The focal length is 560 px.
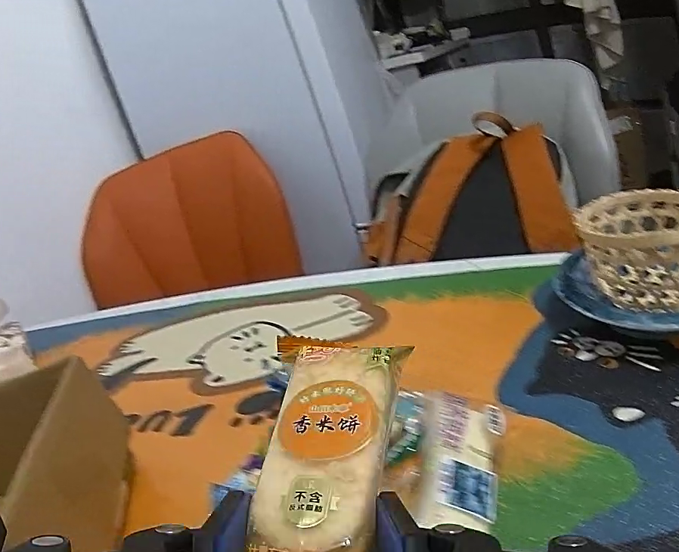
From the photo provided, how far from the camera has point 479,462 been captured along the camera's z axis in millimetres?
267

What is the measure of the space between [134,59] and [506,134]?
2.885 feet

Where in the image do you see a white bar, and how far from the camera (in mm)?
[463, 468], 262 mm

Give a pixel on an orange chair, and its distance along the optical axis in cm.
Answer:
(191,218), 122.1 cm

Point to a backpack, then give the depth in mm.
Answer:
(482,196), 814 mm

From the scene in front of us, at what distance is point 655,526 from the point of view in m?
0.227

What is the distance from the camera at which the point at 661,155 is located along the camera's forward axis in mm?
2511

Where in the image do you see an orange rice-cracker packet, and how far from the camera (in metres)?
(323, 460), 0.138 metres

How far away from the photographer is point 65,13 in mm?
1164

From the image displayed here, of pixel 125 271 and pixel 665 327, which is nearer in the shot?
pixel 665 327

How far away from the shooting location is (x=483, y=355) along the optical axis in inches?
16.10

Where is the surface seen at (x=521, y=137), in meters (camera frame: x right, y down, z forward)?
(0.273, -0.216, 0.810)

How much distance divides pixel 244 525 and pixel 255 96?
3.861 ft

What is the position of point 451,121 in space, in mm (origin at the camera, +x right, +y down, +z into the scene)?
(197, -277, 963)

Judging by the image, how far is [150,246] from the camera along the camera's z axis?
1210 millimetres

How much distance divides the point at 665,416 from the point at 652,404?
0.014 metres

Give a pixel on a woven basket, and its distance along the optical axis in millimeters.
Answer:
[646, 256], 336 millimeters

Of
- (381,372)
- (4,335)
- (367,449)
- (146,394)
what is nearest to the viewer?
(367,449)

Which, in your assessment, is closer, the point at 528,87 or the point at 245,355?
the point at 245,355

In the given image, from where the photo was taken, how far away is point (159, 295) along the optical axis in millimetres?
1216

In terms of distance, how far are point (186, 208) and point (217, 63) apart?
0.336 m

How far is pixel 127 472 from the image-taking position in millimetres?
380
